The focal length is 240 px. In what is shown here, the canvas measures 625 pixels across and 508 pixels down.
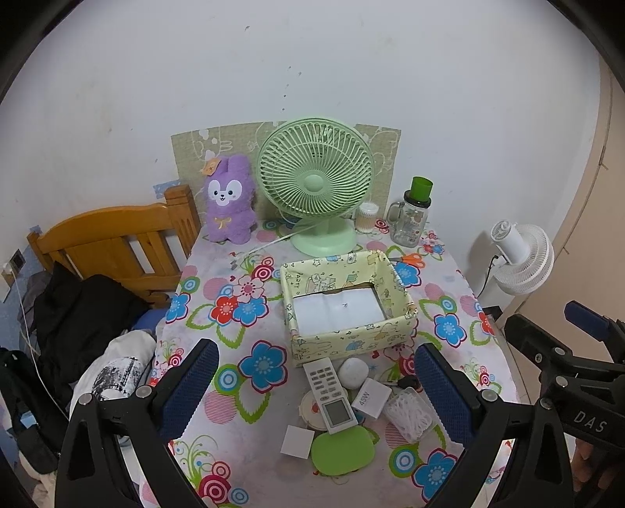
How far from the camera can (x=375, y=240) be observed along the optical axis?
634mm

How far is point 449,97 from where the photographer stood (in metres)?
0.44

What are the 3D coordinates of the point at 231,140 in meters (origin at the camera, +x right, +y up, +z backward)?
(-0.209, 0.330, -0.509)

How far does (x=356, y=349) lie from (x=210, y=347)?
0.31m

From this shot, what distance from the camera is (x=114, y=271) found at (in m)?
0.70

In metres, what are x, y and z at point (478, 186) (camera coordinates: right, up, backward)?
(0.563, 0.297, -0.646)

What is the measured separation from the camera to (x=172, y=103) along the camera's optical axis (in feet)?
1.32

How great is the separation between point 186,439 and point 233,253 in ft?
1.44

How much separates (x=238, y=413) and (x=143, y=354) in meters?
0.40

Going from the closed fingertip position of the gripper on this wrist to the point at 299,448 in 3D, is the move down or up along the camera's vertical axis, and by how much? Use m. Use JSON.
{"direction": "down", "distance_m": 0.209}

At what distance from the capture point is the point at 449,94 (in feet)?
1.43

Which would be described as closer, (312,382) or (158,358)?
(312,382)

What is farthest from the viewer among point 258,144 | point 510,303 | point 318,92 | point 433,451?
point 510,303

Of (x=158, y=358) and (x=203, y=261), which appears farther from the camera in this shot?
(x=203, y=261)

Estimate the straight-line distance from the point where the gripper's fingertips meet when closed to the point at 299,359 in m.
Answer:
0.25

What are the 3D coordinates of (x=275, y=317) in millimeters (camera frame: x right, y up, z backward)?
(-75, -86, -453)

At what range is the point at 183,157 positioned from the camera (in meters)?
0.52

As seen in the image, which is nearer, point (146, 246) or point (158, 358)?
point (158, 358)

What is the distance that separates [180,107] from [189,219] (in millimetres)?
315

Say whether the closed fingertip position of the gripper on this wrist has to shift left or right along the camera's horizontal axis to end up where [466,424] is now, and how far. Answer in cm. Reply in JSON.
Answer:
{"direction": "right", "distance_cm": 5.3}

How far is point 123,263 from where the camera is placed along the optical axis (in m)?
0.69

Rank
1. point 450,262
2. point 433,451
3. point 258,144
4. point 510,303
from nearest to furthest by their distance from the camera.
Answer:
1. point 433,451
2. point 258,144
3. point 450,262
4. point 510,303

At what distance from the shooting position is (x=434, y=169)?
23.94 inches

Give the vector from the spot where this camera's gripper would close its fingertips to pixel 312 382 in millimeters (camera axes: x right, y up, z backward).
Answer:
(-4, -132, -208)

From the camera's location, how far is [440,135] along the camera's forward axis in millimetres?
528

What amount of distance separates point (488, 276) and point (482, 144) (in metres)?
0.48

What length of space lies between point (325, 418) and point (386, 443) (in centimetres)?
11.0
